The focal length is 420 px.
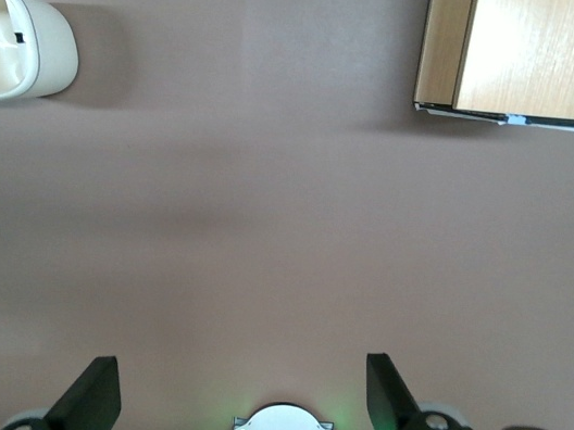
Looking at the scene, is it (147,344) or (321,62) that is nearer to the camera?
(321,62)

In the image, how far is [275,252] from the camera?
2.259 feet

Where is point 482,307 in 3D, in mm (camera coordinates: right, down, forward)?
(334, 159, 728)

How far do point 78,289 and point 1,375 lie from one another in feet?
0.799

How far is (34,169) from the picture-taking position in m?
0.638

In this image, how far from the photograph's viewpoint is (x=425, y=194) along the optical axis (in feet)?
2.186

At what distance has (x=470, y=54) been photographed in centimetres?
45.5

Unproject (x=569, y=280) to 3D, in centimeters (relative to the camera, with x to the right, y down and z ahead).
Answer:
(47.4, 11.0, 71.6)

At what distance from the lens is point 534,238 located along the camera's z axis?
0.692 metres

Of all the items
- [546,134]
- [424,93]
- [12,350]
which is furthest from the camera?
[12,350]

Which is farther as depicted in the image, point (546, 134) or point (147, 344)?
point (147, 344)

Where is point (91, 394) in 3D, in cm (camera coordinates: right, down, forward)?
(-5.5, 5.1, 11.6)

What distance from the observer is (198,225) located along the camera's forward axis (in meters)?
0.672

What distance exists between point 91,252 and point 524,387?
803 millimetres

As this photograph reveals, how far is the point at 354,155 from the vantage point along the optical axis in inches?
25.40

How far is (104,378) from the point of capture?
12.6cm

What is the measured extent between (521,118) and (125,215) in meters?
0.556

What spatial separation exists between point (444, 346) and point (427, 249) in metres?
0.192

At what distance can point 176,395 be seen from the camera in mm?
769

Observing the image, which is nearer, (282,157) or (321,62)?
(321,62)

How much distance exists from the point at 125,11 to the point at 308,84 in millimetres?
278

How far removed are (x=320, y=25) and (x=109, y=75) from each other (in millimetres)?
315

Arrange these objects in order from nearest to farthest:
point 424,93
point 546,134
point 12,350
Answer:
point 424,93 → point 546,134 → point 12,350
